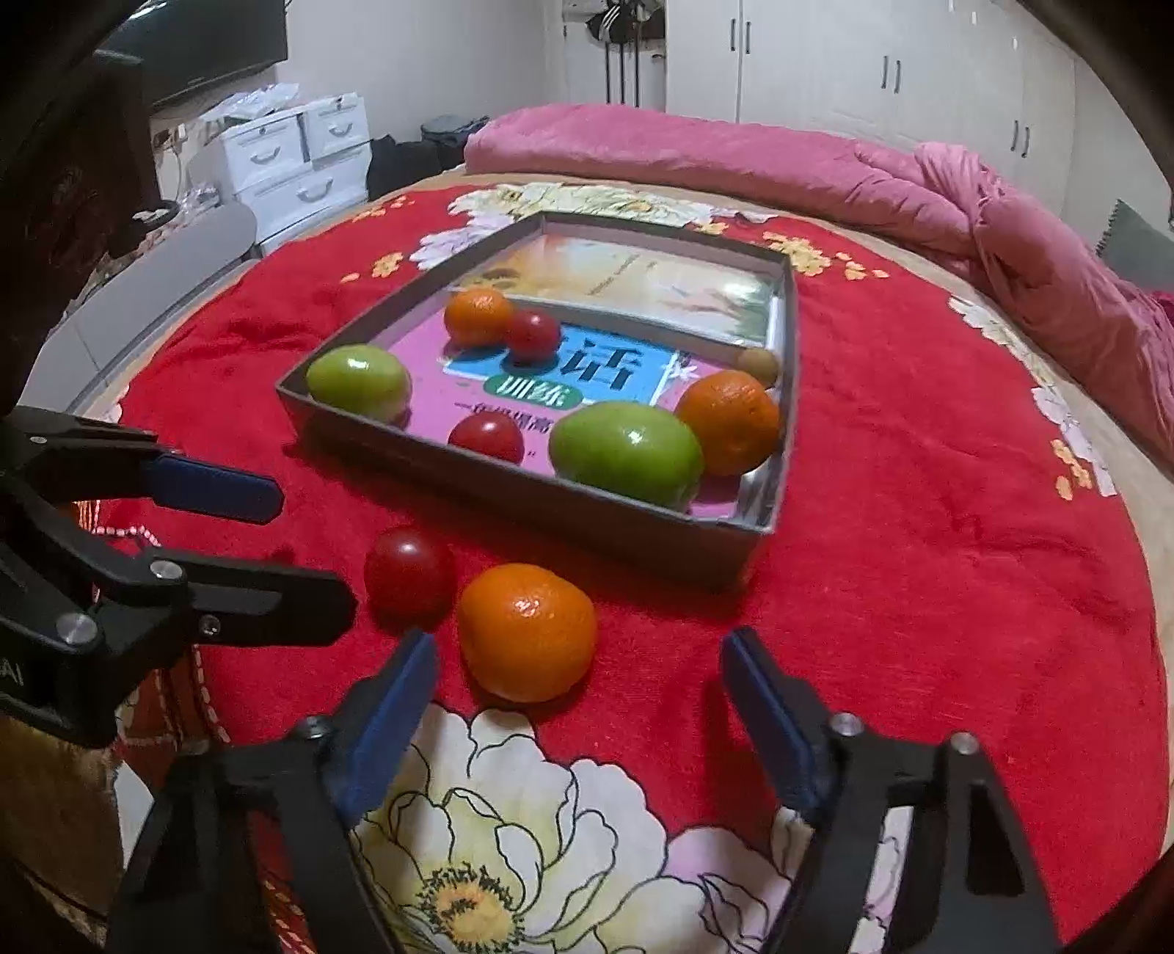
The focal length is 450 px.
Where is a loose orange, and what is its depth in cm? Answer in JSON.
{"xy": [527, 630], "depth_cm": 11.7}
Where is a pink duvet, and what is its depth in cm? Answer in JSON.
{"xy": [771, 158], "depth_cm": 49.5}
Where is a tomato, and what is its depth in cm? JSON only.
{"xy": [408, 573], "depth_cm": 13.9}
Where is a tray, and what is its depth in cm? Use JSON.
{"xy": [646, 525], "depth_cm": 13.5}
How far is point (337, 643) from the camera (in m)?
0.14
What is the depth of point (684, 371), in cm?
22.6
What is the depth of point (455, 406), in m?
0.21
